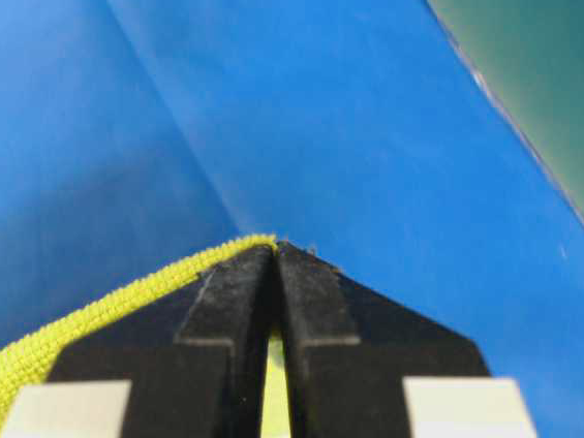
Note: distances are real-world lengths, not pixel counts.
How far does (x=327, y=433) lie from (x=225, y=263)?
0.060 metres

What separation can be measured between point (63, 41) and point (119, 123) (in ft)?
0.199

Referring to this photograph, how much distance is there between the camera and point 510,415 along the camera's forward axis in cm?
7.9

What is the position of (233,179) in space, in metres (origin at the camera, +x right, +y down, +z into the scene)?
(-0.031, -0.021, 0.352)

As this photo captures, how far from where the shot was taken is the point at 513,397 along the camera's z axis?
0.262 ft

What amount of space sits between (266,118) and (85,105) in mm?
97

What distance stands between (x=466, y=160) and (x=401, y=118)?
0.139 feet

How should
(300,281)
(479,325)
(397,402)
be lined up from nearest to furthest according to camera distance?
(397,402) < (300,281) < (479,325)

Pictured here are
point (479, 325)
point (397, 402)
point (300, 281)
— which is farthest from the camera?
point (479, 325)

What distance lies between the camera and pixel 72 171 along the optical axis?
0.347 m

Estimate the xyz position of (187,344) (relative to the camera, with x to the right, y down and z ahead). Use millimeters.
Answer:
(-13, 16, 85)

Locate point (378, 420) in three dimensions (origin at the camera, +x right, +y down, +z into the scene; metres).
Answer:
(0.010, 0.023, 0.077)

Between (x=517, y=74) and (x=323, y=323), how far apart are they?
331mm

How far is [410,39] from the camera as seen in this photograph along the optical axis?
39.2cm

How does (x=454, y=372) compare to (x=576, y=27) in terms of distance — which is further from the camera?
(x=576, y=27)

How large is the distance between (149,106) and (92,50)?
0.048 metres

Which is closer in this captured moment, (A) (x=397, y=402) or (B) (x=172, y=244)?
(A) (x=397, y=402)

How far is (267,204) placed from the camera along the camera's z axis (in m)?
0.349

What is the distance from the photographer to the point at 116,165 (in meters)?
0.350

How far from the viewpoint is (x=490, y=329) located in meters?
0.334

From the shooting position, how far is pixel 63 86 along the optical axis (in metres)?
0.364

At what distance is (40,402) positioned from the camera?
0.242ft
